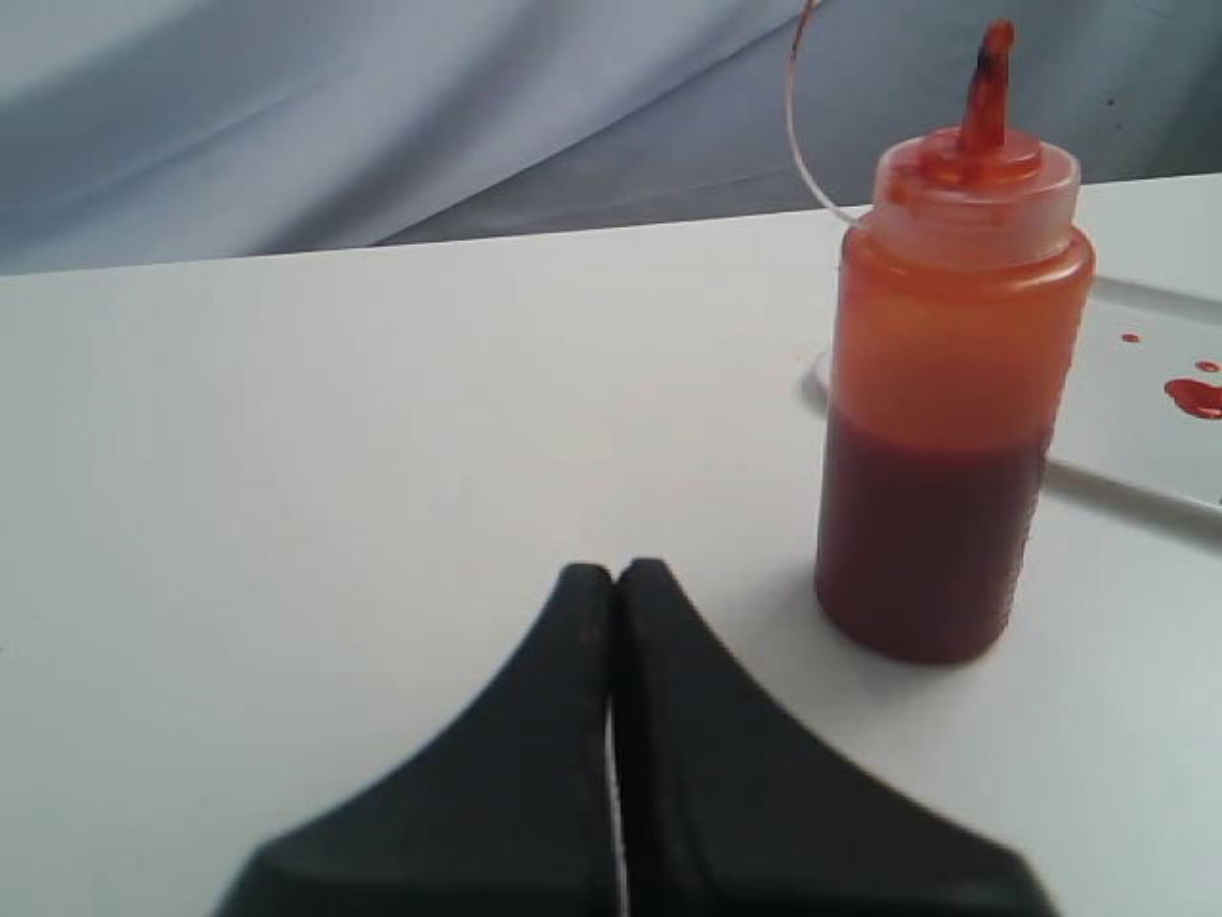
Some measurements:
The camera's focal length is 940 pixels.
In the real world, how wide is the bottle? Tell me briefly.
Close to 7.1cm.
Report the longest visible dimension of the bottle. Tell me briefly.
Estimated 19.4cm.
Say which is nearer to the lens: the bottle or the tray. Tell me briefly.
That's the bottle.
